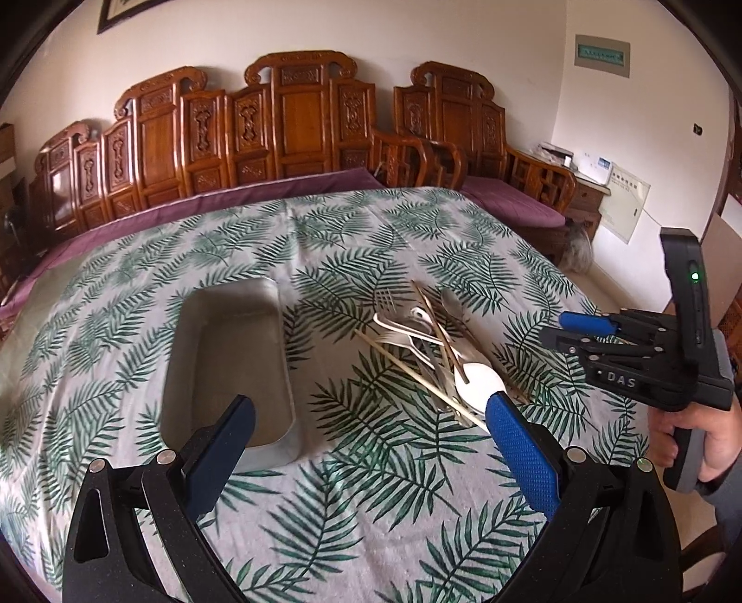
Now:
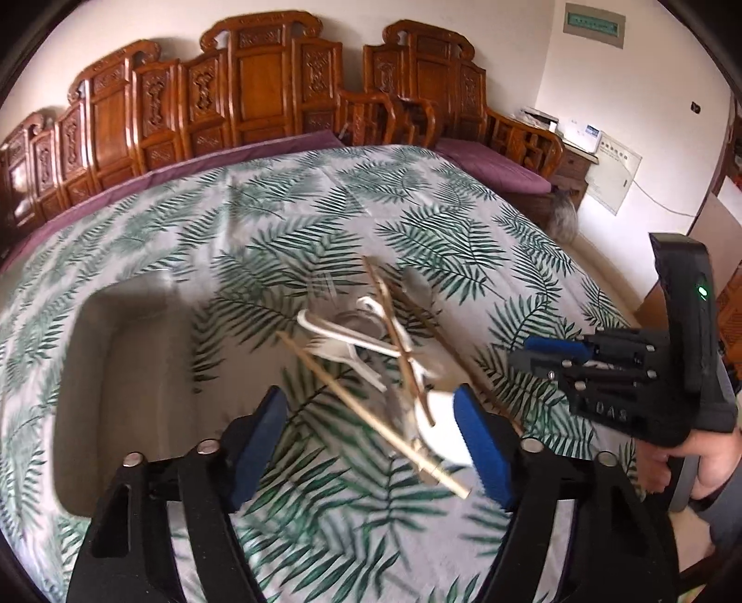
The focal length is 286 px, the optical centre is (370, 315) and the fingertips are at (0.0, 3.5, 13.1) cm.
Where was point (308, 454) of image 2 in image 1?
[380, 409]
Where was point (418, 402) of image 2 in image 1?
[456, 373]
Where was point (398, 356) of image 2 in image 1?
[442, 345]
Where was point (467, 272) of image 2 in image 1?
[487, 294]
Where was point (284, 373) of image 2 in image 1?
[361, 356]
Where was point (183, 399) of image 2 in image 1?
[284, 373]
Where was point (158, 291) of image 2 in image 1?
[258, 295]
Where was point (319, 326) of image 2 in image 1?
[387, 324]
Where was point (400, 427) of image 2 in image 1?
[444, 391]
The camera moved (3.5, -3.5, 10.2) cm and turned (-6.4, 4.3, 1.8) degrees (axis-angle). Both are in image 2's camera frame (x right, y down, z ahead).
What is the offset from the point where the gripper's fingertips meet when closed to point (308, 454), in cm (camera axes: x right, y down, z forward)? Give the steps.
Match in image 1: (380, 409)
Lens distortion: too large to triangulate
Estimated depth ≈ 17.7 cm
Right of the camera ≈ -4.3 cm
Down from the camera ≈ 9.6 cm
From the fingertips = (right, down, depth) − fingertips = (-4.3, 9.6, 17.7) − (0.0, 3.5, 13.1) = (-4.3, 6.1, 4.6) cm
If I closed now, would that point be between the fingertips? no
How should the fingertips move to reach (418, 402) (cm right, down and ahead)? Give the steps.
Match in image 1: (456, 373)
Lens distortion: small
Corrected for the turn = (456, 373) rotated by (6.4, -4.3, -1.8) degrees = (433, 337)
Shift in y = 337 − 402 = -65 px
Pixels from centre = 337 − 315 = 22 px
Depth = (focal length × move down − pixels from centre × move ahead) ÷ shift = (286 × (-3.5) − 22 × 10.2) ÷ (-65) = (-1001 − 224.4) ÷ (-65) = -1225.4 ÷ (-65) = 18.9 cm
Right of the camera ≈ 3.3 cm
Down from the camera ≈ 6.0 cm
From the fingertips = (right, down, depth) − fingertips = (3.3, 6.0, 18.9) − (0.0, 3.5, 13.1) = (3.3, 2.5, 5.8) cm
If I closed now, would that point be between the fingertips? no
